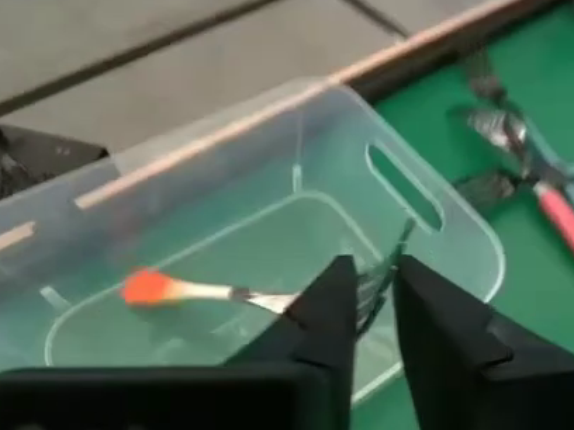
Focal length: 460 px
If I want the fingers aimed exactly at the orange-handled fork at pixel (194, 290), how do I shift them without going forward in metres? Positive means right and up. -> [-0.083, -0.073]
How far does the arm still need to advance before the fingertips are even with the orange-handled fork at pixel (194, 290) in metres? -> 0.113
